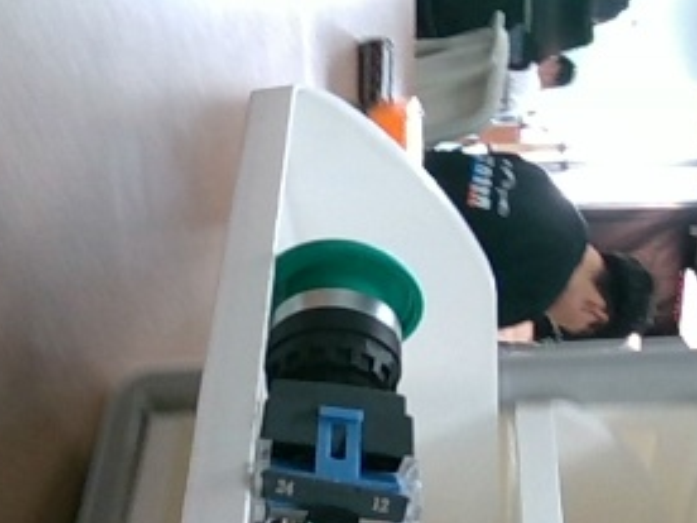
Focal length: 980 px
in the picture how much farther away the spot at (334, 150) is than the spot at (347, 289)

0.050 metres

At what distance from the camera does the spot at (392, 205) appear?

0.306 metres

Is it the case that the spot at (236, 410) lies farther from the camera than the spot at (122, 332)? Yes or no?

No

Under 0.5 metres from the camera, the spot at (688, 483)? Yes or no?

Yes

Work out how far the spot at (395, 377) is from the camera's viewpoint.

0.228 metres

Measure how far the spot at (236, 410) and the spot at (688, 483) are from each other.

0.217 metres

